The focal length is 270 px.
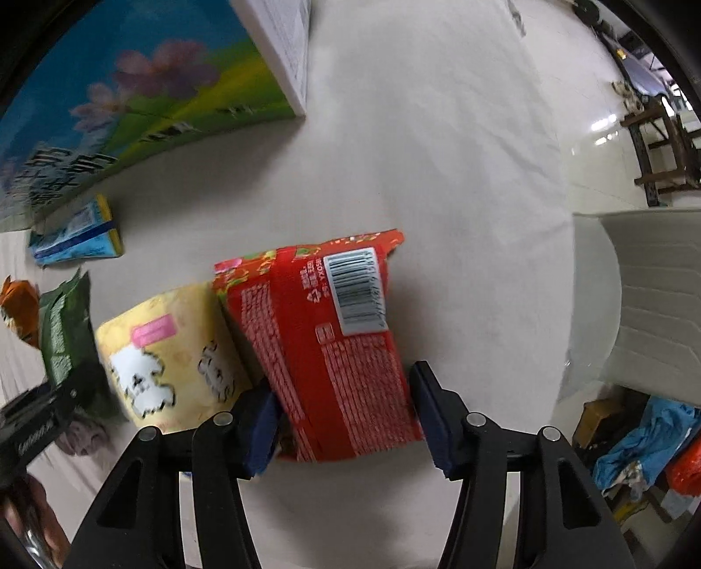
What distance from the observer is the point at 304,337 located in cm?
8.2

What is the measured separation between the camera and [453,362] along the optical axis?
104 mm

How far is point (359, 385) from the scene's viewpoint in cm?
8.6

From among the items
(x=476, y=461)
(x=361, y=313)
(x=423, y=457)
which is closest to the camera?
(x=476, y=461)

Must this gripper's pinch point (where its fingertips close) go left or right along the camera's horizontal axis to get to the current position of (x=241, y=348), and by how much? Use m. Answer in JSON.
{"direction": "left", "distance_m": 0.041}

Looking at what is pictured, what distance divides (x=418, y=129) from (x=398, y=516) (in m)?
0.201

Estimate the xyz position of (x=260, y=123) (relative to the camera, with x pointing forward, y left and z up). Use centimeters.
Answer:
(9.6, 3.8, 7.3)

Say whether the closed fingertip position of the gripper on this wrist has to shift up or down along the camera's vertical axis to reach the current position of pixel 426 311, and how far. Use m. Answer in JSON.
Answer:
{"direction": "up", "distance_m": 0.030}

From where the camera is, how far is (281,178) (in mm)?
99

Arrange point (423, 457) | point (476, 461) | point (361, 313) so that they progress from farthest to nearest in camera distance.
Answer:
point (423, 457)
point (361, 313)
point (476, 461)

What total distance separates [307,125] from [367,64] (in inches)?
1.68

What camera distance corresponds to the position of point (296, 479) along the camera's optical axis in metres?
0.115

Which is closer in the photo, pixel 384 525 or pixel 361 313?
pixel 361 313

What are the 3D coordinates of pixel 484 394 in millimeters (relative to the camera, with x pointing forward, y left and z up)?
(104, -61, -44)

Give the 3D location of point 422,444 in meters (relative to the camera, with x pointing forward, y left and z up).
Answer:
(0.112, -0.036, -0.072)

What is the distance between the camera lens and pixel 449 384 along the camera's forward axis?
105 mm

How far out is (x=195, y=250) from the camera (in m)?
0.102

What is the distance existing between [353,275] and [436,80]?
100mm

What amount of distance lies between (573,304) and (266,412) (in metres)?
0.142

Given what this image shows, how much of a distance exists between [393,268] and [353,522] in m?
0.147

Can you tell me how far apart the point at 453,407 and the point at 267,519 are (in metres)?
0.142

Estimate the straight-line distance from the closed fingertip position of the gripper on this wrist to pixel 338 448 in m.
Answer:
0.046

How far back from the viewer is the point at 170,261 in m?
0.103

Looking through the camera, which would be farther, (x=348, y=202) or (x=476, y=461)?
(x=348, y=202)

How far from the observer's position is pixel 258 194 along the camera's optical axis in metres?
0.100

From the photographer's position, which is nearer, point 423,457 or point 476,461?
point 476,461

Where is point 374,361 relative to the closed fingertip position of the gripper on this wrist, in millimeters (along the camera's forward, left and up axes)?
(-44, -8, 15)
